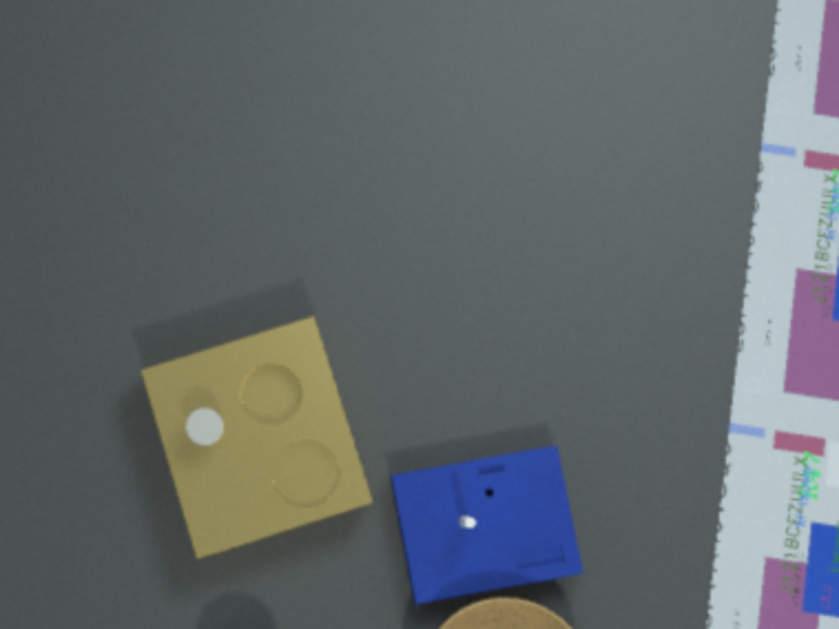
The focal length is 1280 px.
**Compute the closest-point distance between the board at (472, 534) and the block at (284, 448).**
roughly 0.7 inches

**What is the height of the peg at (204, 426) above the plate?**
roughly 0.7 inches

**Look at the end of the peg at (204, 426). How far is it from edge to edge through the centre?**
roughly 1.0 inches

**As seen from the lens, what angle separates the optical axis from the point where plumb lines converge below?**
roughly 9 degrees

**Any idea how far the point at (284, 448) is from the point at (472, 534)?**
roughly 6.1 inches

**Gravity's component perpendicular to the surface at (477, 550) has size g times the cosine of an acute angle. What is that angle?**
roughly 0 degrees

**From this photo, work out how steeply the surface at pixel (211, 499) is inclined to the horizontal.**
roughly 0 degrees

